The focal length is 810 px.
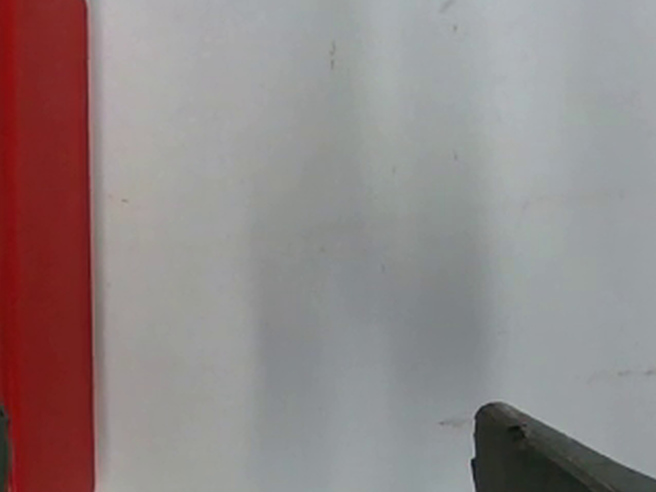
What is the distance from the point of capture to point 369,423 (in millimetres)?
265

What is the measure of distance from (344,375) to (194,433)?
57mm

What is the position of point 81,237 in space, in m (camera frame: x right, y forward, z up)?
(-0.087, 0.278, 0.003)

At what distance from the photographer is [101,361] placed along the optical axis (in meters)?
0.282

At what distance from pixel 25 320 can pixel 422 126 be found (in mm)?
141

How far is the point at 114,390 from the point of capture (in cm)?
28.1

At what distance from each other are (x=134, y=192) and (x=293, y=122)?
0.061m

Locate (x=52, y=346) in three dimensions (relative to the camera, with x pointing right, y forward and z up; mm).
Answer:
(-90, 254, -33)

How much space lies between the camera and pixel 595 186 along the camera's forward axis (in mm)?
259

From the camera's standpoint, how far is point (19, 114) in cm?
24.3

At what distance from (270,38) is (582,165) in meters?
0.110

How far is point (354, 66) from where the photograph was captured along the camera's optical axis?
0.275 m

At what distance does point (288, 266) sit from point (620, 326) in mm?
106

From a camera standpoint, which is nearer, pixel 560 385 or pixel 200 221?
pixel 560 385

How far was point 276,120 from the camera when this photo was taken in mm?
278

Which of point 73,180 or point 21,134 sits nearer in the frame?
point 21,134

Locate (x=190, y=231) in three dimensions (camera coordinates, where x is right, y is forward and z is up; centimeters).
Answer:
(-4.9, 28.1, 0.5)

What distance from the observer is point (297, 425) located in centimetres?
26.9

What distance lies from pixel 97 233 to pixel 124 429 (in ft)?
0.234

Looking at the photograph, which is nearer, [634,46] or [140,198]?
[634,46]

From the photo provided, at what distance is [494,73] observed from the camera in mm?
267
